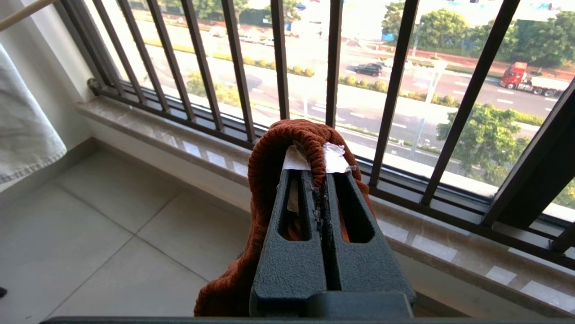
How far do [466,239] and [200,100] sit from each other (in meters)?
0.974

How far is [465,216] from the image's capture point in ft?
2.134

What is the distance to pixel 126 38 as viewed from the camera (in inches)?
43.48

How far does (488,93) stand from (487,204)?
11.04 inches

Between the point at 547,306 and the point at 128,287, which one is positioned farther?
the point at 128,287

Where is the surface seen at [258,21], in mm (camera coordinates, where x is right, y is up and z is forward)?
(-79, 351, 710)

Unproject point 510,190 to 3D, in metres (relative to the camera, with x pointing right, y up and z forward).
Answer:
(0.437, -0.050, 0.571)

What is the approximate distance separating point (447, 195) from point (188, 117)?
890mm

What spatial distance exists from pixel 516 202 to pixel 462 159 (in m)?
0.137

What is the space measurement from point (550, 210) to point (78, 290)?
1.368 m

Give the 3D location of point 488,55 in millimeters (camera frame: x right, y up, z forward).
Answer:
(323, 177, 467)

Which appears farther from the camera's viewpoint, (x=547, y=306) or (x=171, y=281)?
(x=171, y=281)

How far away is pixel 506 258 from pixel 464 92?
38.7 cm

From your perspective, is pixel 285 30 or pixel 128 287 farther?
pixel 128 287

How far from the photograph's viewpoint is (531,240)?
589 millimetres

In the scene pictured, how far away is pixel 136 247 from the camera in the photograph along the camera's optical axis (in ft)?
3.562

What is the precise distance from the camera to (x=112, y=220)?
119.3 cm

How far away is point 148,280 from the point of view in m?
0.984

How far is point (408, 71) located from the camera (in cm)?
56.1

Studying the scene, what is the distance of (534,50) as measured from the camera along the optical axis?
42.9 cm

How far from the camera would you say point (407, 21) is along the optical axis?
0.503 metres
